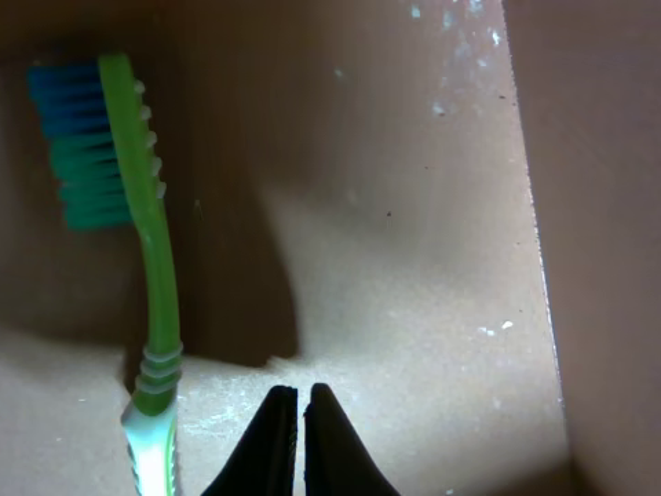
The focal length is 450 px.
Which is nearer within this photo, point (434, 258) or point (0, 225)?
point (0, 225)

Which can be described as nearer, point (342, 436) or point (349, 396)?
point (342, 436)

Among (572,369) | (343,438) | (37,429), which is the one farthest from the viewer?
(572,369)

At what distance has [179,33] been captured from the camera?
0.260ft

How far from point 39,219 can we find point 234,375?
0.053 m

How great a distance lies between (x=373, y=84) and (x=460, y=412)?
0.284ft

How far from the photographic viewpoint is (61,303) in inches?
3.39

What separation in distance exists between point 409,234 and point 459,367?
0.129 feet

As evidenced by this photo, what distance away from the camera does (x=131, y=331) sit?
92 mm

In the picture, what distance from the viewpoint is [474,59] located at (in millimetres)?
96

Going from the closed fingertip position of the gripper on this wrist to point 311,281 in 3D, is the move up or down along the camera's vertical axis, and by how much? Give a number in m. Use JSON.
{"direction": "up", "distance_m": 0.026}

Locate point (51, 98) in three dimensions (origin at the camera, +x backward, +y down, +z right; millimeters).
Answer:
(-74, -26, -49)

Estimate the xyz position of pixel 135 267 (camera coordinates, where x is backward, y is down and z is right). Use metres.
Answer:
(-0.088, 0.004, -0.040)

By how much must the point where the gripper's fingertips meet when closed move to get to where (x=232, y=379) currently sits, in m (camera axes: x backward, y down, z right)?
(-0.007, -0.004, -0.013)

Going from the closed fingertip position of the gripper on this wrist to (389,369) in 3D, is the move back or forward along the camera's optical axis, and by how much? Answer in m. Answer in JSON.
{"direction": "forward", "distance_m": 0.017}

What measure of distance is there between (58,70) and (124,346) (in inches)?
2.18

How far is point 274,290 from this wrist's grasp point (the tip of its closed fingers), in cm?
2.5

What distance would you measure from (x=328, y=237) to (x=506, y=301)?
0.050 metres

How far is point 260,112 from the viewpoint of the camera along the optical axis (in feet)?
0.285

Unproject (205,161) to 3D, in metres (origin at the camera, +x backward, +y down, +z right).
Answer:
(-0.087, -0.017, -0.025)

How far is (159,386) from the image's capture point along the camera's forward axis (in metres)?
0.091

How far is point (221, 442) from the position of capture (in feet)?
0.345

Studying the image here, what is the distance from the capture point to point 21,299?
0.275 feet

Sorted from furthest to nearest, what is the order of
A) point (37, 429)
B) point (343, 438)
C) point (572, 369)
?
point (572, 369)
point (37, 429)
point (343, 438)

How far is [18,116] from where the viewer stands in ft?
0.244

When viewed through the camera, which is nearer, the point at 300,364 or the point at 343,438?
the point at 343,438

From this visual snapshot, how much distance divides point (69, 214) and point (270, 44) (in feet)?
0.163
